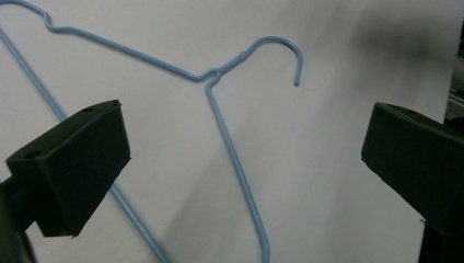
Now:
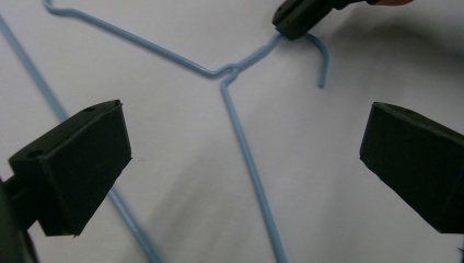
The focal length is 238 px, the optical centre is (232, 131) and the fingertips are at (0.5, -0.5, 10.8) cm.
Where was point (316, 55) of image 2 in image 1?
[292, 58]
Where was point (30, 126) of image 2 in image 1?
[35, 130]
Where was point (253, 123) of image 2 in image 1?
[237, 122]
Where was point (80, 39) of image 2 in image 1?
[78, 53]
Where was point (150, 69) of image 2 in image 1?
[141, 76]
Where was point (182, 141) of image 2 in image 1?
[172, 140]
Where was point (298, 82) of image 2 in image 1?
[275, 82]
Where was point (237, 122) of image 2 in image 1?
[221, 120]
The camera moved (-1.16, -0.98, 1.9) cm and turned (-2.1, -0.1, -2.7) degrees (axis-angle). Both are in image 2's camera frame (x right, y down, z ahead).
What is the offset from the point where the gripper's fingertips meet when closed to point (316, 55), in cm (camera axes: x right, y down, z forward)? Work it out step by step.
Same point in image 1: (292, 58)
Lens distortion: small
With the camera's turn undone = (292, 58) rotated by (2.1, 0.1, 2.7) degrees = (297, 51)
Shift in x = 297 − 316 = -19 px
Pixels from centre = 297 − 232 = 65 px
Depth = (focal length × move right − pixels from centre × move ahead) ÷ shift = (238 × (-1.16) − 65 × 1.9) ÷ (-19) = (-276.08 − 123.5) ÷ (-19) = -399.58 ÷ (-19) = 21.0 cm
Right of the camera = (x − centre x) × depth ÷ focal length = (316 − 232) × 21.0 ÷ 238 = 7.4 cm
Down from the camera = (y − centre y) × depth ÷ focal length = (55 − 131) × 21.0 ÷ 238 = -6.7 cm
Offset = (right, down, depth) − fingertips = (7.4, -6.7, 21.0) − (0.5, -0.5, 10.8) = (6.9, -6.2, 10.2) cm
Is that point where the fingertips would close? no
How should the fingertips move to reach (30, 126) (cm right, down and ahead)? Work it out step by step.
Same point in image 1: (35, 130)
Lens distortion: small
With the camera's turn undone = (35, 130) rotated by (2.1, 0.1, 2.7) degrees = (36, 112)
Shift in y = 112 − 126 = -14 px
Pixels from centre = 112 − 131 = -19 px
Depth = (focal length × move down − pixels from centre × move ahead) ÷ shift = (238 × (-0.98) − (-19) × 1.9) ÷ (-14) = (-233.24 − (-36.1)) ÷ (-14) = -197.14 ÷ (-14) = 14.1 cm
Right of the camera = (x − centre x) × depth ÷ focal length = (30 − 232) × 14.1 ÷ 238 = -12.0 cm
Down from the camera = (y − centre y) × depth ÷ focal length = (126 − 131) × 14.1 ÷ 238 = -0.3 cm
Offset = (right, down, depth) − fingertips = (-12.0, -0.3, 14.1) − (0.5, -0.5, 10.8) = (-12.5, 0.2, 3.3) cm
Is that point where the fingertips would close? no
